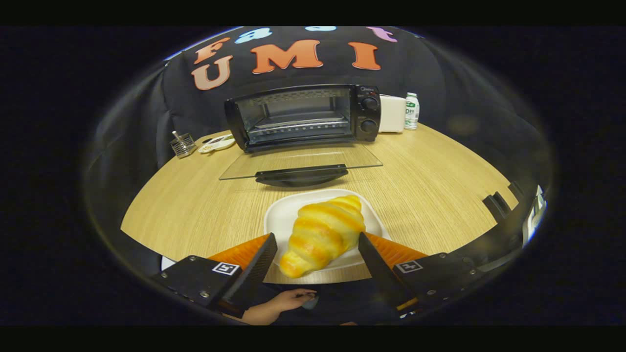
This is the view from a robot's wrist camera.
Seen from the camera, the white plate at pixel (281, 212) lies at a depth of 229 mm.
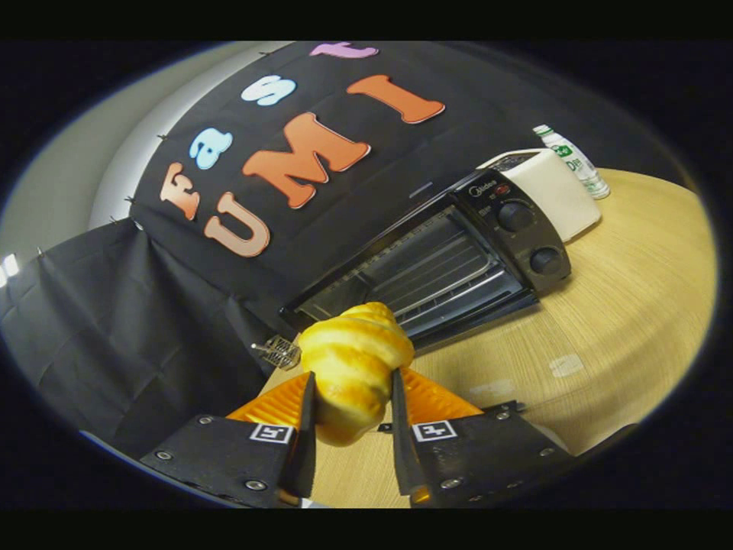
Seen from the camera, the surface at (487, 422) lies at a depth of 64 mm.
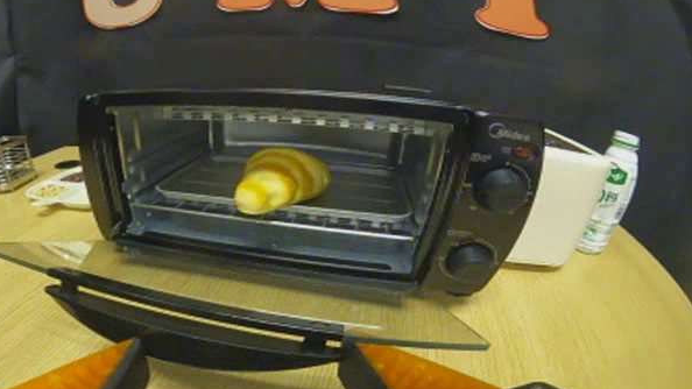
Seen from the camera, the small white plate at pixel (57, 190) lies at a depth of 472 mm.
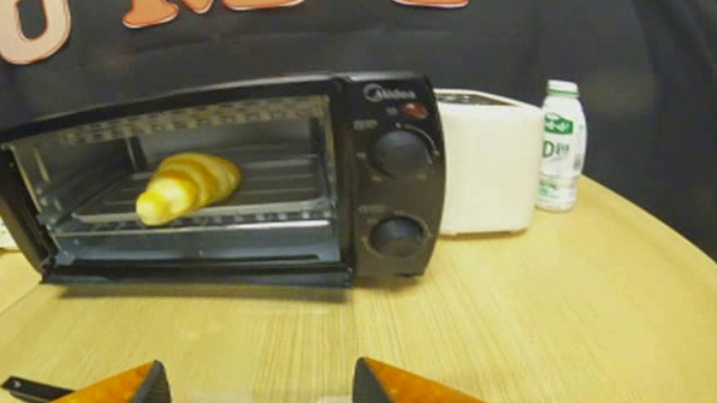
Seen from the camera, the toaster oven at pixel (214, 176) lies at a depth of 307 mm.
